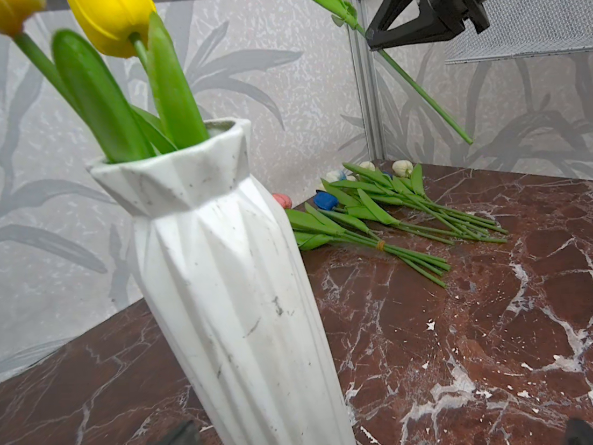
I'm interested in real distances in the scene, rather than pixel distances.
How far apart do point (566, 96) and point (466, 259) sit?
1.203ft

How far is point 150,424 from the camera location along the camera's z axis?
0.38 m

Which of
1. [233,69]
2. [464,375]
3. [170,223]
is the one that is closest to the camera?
[170,223]

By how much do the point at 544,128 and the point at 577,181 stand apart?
0.12 metres

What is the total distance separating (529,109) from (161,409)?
70.1cm

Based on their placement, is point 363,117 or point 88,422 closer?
point 88,422

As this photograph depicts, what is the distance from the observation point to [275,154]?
0.75 metres

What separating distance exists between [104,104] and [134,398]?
347 mm

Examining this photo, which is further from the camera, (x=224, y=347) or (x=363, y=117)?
(x=363, y=117)

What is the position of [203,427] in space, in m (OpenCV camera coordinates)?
(-0.079, 0.173, 0.352)

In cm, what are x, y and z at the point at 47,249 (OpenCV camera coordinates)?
(-31.0, 3.4, 55.9)

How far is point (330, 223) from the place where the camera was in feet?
1.85

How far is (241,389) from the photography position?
7.87 inches

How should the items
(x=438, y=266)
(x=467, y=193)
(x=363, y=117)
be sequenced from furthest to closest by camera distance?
(x=363, y=117), (x=467, y=193), (x=438, y=266)

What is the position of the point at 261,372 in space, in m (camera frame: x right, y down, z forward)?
(-0.017, 0.074, 0.199)

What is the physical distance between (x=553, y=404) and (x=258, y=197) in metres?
0.27

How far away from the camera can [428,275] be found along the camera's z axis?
43.0 cm

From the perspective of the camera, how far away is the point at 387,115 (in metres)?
0.85

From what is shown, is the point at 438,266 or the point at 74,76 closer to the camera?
the point at 74,76

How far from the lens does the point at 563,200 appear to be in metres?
0.48

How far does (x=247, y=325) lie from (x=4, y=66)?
489 millimetres

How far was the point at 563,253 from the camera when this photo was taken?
387 mm

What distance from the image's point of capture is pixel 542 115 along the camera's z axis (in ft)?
1.92
